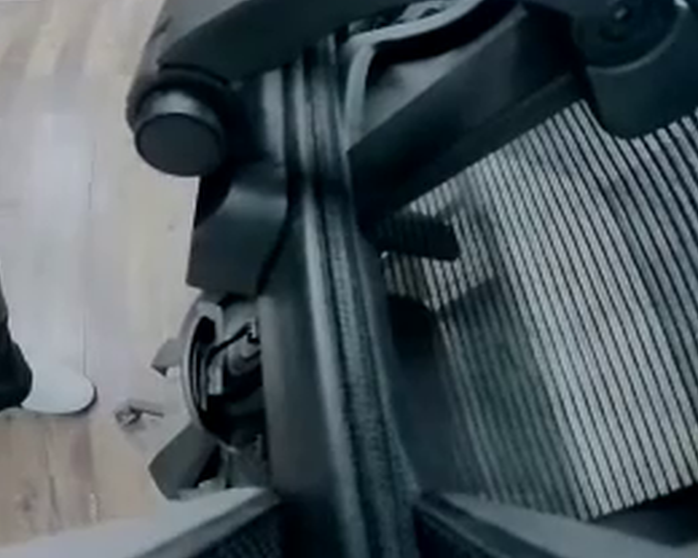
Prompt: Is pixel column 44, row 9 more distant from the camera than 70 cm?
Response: yes

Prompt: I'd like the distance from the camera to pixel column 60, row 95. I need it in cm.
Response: ~116.2 cm

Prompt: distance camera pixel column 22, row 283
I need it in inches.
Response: ~35.8 in

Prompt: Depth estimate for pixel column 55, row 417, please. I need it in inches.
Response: ~33.1 in

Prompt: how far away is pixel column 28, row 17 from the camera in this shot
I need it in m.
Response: ~1.197 m

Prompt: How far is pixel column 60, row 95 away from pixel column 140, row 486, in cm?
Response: ~126.6 cm

